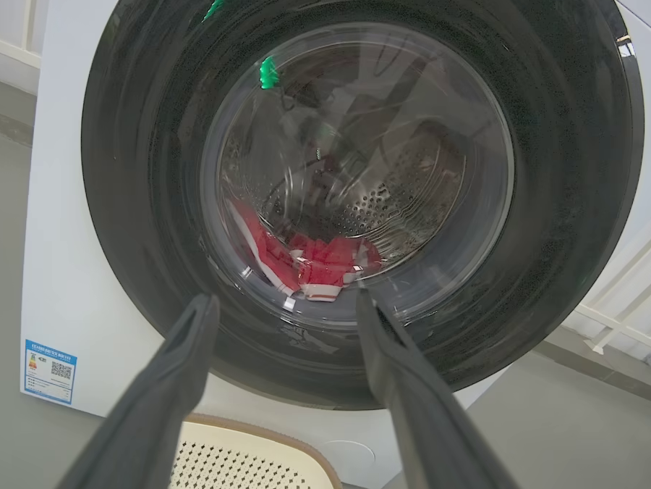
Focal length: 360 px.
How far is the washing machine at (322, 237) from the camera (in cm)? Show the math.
True size ≈ 51.8 cm
Edges: (26, 237), (619, 237)
Size in the image = 619 - 26 = 593 px
Depth = focal length · true size / size in the image = 360 · 51.8 / 593 = 31.4 cm
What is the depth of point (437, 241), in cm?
36.5
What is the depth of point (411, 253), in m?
0.382
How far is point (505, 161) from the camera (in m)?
0.291
